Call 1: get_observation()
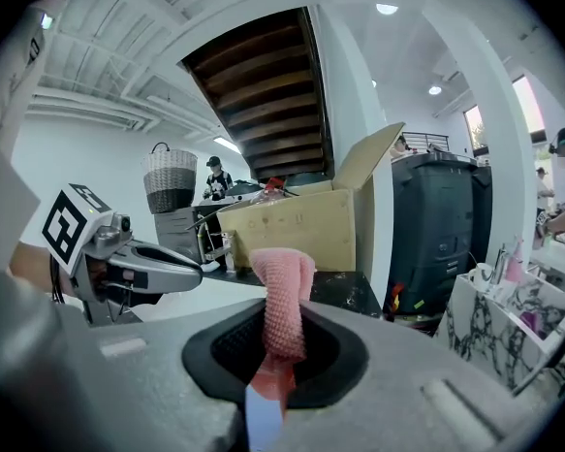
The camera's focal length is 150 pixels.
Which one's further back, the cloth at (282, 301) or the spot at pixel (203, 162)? The spot at pixel (203, 162)
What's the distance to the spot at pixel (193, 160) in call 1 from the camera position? 946 millimetres
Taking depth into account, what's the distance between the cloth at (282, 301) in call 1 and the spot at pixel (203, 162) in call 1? 3714 millimetres
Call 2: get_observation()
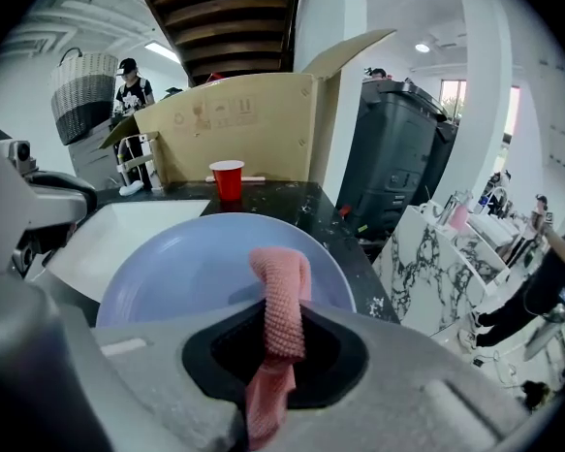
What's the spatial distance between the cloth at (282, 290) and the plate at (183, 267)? 147 millimetres
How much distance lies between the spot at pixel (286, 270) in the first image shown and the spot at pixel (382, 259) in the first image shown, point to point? 746 millimetres
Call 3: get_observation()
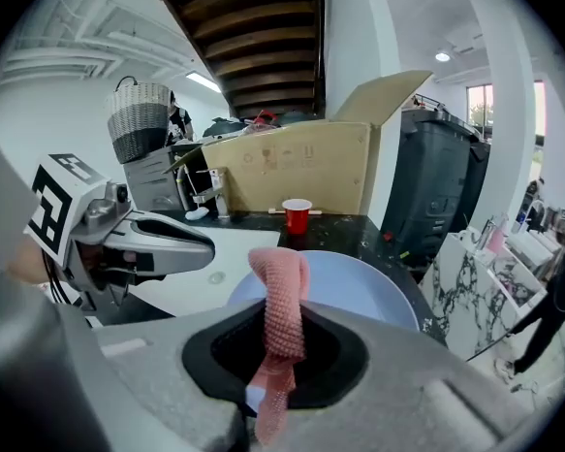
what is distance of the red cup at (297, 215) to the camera 358 millimetres
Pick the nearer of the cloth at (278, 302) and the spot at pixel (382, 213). The cloth at (278, 302)
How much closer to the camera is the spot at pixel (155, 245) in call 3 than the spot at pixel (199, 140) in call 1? 2488 millimetres
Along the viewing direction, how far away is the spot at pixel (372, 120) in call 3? 335 millimetres
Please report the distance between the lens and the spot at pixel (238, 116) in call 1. 1606 millimetres
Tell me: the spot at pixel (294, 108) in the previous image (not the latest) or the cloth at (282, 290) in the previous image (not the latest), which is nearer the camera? The cloth at (282, 290) in the previous image (not the latest)
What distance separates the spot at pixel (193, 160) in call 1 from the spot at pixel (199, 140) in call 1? 2374 millimetres
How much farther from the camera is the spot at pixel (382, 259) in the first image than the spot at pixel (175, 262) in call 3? 523 millimetres
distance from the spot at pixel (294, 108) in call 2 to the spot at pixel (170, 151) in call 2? 374 millimetres
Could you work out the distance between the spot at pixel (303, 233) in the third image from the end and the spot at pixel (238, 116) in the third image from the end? 1929 millimetres
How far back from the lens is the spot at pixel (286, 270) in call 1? 96 millimetres
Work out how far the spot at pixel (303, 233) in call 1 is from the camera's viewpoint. 490 millimetres
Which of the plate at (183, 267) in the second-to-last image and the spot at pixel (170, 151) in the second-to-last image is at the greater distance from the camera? The spot at pixel (170, 151) in the second-to-last image
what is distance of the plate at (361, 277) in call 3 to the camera 230 millimetres
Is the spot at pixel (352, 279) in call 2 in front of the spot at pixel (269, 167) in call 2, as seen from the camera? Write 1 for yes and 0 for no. 1
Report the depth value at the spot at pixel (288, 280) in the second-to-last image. 92 millimetres
